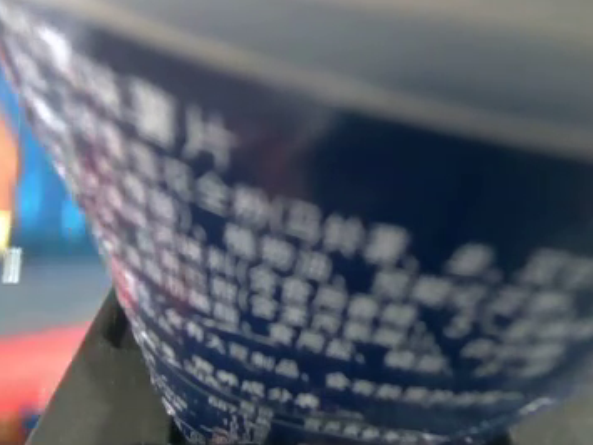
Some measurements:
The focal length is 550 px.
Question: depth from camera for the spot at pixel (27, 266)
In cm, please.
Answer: 34.9 cm from the camera.

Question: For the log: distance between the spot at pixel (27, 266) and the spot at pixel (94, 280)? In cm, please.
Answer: Roughly 4.5 cm.

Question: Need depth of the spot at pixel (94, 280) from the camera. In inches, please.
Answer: It's 13.9 in away.

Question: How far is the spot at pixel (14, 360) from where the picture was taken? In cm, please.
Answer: Looks like 31.3 cm.

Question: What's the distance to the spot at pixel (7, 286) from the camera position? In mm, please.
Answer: About 346 mm from the camera.

